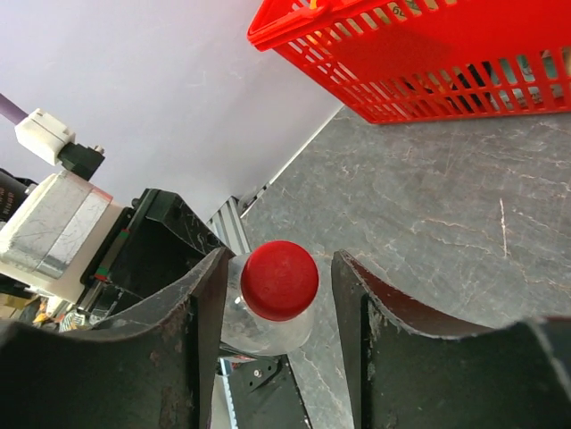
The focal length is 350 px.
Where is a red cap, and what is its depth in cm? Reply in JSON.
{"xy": [280, 276], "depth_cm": 13.8}
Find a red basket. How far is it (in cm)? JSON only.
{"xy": [399, 60], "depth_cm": 37.5}
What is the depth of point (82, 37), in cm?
52.6
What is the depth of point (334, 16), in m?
0.33
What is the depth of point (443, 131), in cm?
46.3
